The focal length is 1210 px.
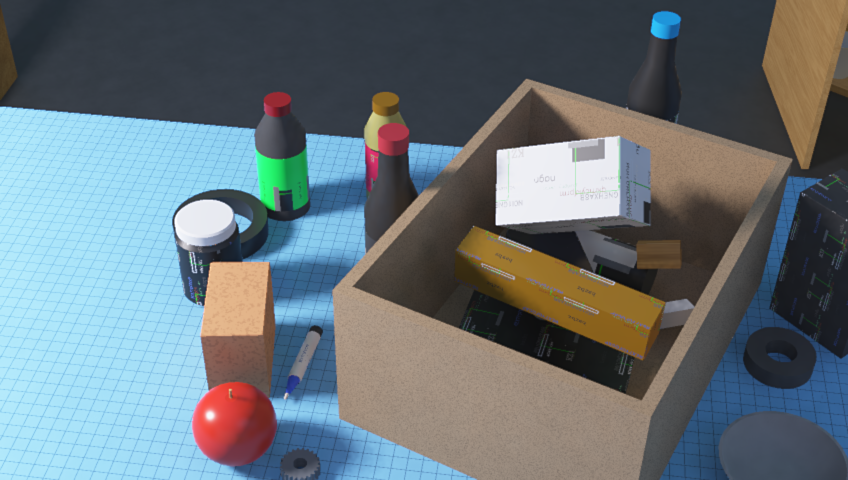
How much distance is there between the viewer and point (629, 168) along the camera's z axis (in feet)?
3.708

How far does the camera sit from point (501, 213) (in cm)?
118.1

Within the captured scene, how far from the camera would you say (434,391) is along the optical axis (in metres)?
1.086

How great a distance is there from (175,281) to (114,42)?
1726 mm

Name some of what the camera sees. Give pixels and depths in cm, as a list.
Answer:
- box [239,325]: 115.6 cm
- bottle [282,160]: 136.1 cm

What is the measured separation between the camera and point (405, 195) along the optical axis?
1187 millimetres

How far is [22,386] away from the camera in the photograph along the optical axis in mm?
1213

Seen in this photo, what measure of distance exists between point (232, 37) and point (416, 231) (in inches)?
74.26

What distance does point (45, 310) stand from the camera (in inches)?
51.08

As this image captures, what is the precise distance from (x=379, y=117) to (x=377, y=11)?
1.727 meters

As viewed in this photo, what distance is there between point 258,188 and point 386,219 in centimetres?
32.0

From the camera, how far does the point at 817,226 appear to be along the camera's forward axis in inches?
47.55

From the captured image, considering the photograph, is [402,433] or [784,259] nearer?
[402,433]

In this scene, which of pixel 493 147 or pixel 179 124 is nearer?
pixel 493 147

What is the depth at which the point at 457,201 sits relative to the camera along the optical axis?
1.243 metres

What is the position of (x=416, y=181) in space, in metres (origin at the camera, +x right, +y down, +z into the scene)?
(-0.009, -0.071, 1.478)

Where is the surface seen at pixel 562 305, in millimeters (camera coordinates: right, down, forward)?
(130, 62, 1140)

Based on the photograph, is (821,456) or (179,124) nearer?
(821,456)
